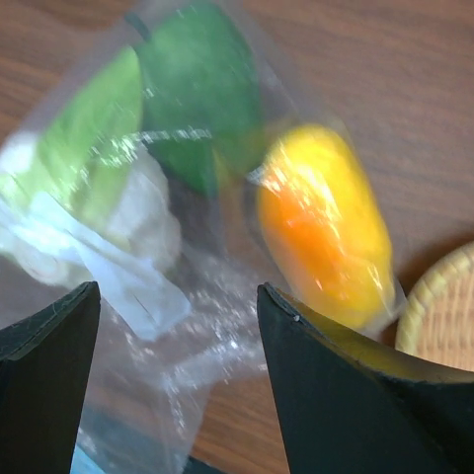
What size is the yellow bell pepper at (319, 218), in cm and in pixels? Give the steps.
Physical span ≈ 10.9 cm
Opposite edges: (286, 134), (363, 327)
Span in the image = sqrt((363 - 286)^2 + (327 - 134)^2) = 208 px
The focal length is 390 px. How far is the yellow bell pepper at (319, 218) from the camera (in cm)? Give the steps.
Distance = focal length * physical span / span in the image = 390 * 10.9 / 208 = 20.4 cm
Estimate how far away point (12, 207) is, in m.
0.189
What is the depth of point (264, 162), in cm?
19.7
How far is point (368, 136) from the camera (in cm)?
22.9
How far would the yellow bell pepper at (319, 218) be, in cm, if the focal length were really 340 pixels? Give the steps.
Distance = focal length * physical span / span in the image = 340 * 10.9 / 208 = 17.8 cm
